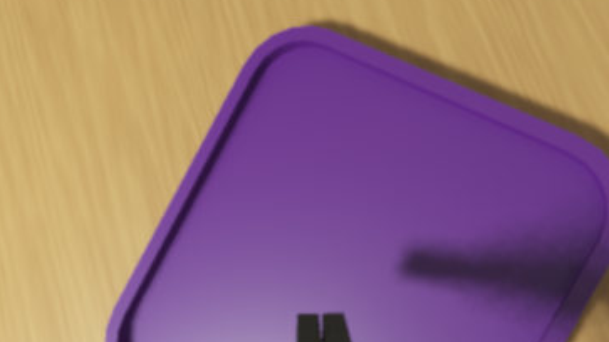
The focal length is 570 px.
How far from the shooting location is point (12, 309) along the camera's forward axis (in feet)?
0.89

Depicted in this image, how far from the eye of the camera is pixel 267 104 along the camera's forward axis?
0.794ft

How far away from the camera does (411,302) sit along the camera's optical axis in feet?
0.68

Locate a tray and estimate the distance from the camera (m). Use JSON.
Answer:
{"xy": [374, 235], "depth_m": 0.217}

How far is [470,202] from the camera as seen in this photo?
207 mm

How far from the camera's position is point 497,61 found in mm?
217

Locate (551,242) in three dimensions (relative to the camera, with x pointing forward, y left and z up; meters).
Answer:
(0.196, -0.085, -0.025)

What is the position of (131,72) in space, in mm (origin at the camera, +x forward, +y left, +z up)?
(273, 82, 47)

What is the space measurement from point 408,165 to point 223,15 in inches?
4.37

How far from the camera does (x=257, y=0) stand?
0.26 metres

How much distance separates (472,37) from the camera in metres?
0.22

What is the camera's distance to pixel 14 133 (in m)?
0.29
